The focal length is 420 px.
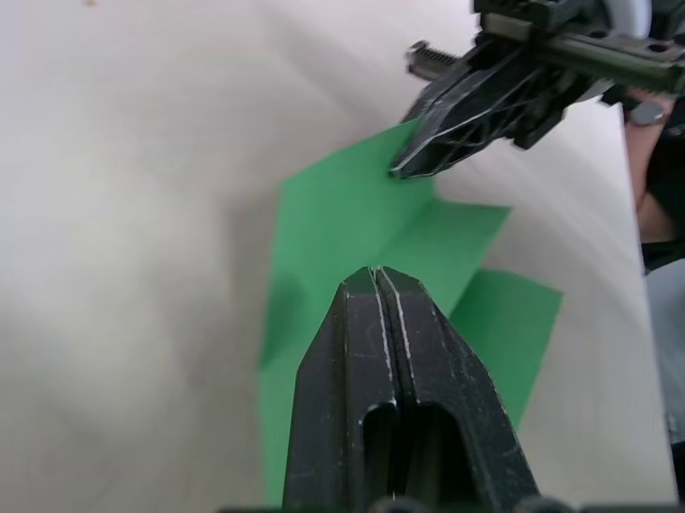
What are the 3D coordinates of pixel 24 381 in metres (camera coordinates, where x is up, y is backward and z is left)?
(-0.029, -0.096, 0.073)

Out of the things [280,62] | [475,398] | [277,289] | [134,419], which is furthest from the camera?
[280,62]

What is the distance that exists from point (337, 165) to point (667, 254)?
1005mm

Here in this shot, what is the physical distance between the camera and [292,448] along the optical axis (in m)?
0.056

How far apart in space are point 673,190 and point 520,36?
87.8 cm

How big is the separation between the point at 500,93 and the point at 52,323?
0.160 m

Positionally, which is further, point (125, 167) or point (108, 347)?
point (125, 167)

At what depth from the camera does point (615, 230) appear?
1.023 ft

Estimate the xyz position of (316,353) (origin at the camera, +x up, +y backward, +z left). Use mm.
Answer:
(-16, -68, 4)

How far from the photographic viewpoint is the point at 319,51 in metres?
0.234

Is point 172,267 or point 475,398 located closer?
point 475,398

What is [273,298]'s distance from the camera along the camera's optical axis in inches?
5.16

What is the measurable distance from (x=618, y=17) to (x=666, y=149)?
2.825ft

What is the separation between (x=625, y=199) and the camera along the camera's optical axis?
35.8 centimetres

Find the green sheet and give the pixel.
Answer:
(332, 213)

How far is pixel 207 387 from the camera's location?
0.374 feet

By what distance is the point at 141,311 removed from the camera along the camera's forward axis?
11.6cm

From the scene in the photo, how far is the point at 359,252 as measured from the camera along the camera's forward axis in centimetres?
14.4
